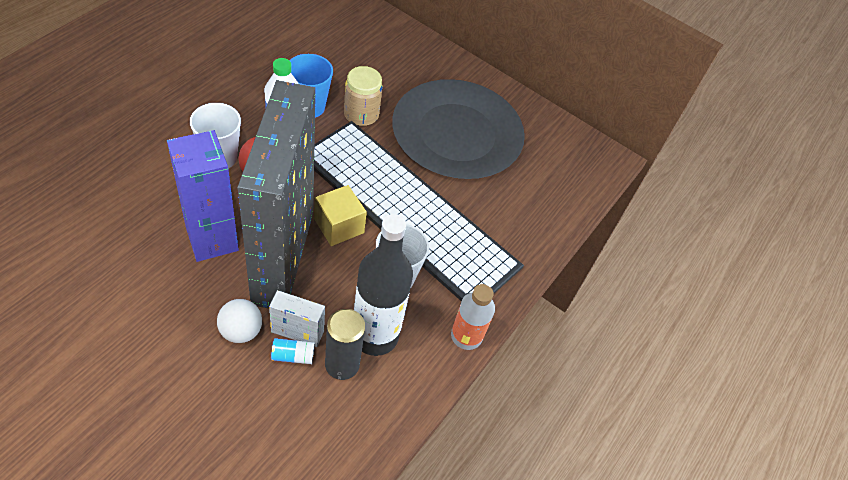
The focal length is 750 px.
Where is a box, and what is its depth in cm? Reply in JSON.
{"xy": [278, 191], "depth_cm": 94.9}
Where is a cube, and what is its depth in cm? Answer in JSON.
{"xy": [339, 215], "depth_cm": 123.5}
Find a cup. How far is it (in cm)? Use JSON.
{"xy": [222, 125], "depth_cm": 133.0}
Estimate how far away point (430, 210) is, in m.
1.325
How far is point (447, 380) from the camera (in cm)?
116.3
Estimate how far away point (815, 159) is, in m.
2.493
